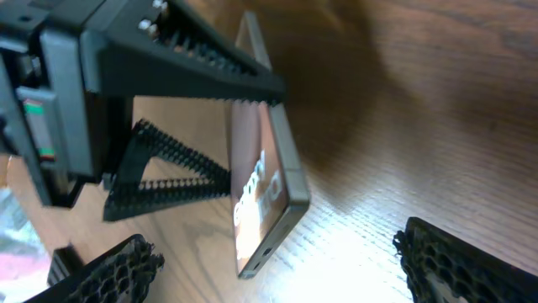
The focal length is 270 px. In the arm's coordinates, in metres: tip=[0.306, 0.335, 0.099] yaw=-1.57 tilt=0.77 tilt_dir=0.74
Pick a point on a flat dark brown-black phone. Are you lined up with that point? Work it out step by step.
Flat dark brown-black phone: at (265, 185)
Spot straight below the gripper: (288, 242)
Error right in the image ≈ -0.011 m
Error up in the image ≈ 0.022 m
Image right, in the arm's axes = (cos(yaw), sin(yaw)) = (cos(-1.57), sin(-1.57)) = (0.001, -1.000)
Image up, in the arm's axes = (-sin(yaw), cos(yaw)) = (1.000, 0.001)
Move = error right · image right + error up · image up = -0.011 · (0.001, -1.000) + 0.022 · (1.000, 0.001) = (0.022, 0.011) m
Target = tip + move = (0.306, 0.335) + (0.022, 0.011) = (0.328, 0.346) m
Distance to move = √(0.022² + 0.011²) = 0.025 m
Lined up (within 0.02 m)? 0.025 ≥ 0.02, so no
